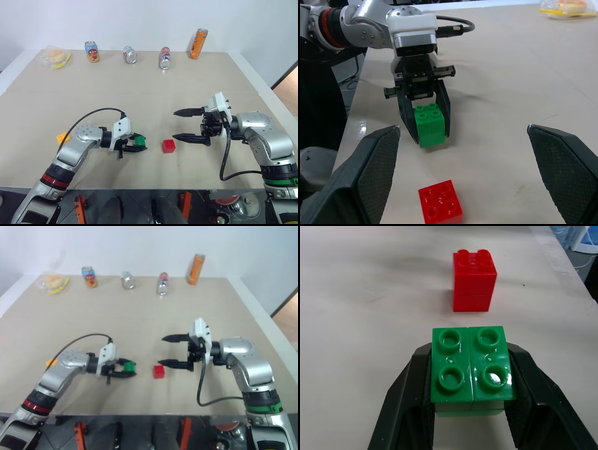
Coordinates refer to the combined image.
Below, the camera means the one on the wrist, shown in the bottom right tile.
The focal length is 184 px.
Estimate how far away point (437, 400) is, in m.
0.068
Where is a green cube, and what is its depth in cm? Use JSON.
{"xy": [470, 366], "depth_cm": 7.4}
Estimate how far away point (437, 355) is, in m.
0.077
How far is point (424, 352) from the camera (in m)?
0.082
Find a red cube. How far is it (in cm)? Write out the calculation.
Location: (473, 281)
Endpoints: (474, 311), (475, 252)
Size in pixels = √((475 − 474)² + (311 − 252)²) = 59 px
Real size ≈ 4.6 cm
Depth = focal length × real size / size in pixels = 184 × 4.6 / 59 = 14.3 cm
